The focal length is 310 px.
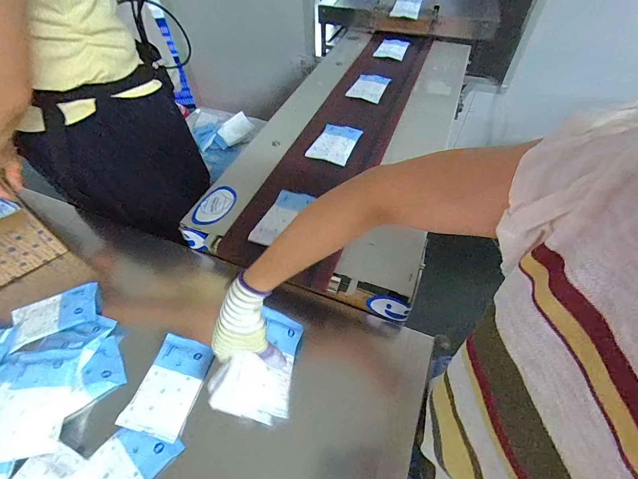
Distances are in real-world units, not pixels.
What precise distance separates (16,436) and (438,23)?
132.6cm

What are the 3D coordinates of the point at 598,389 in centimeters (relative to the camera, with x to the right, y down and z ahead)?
(17.3, 9.3, 19.5)

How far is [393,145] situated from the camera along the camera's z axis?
1586mm

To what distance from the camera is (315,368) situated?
70.3 cm

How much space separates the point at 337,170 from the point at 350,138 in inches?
3.46

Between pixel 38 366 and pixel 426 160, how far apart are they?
584 millimetres

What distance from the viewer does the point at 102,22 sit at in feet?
1.49

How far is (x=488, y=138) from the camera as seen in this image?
1.50 metres

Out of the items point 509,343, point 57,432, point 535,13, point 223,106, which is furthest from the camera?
point 223,106

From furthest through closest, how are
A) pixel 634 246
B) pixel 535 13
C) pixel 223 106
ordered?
pixel 223 106
pixel 535 13
pixel 634 246

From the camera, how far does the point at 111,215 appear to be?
2.200 ft

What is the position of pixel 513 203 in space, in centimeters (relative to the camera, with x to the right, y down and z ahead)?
(14.4, -2.7, 23.3)

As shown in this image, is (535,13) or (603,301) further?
(535,13)

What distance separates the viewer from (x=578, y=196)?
20.0cm

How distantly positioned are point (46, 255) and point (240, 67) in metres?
1.14

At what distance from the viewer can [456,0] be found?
113.8 cm

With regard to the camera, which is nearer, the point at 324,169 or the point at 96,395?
the point at 96,395

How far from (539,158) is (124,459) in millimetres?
566

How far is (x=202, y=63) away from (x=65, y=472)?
1.53 meters

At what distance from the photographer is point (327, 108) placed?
110.2cm

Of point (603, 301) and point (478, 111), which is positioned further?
point (478, 111)

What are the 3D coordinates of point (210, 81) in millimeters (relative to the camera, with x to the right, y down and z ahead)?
(-521, -753, 1505)

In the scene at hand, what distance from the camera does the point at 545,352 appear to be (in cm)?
22.6
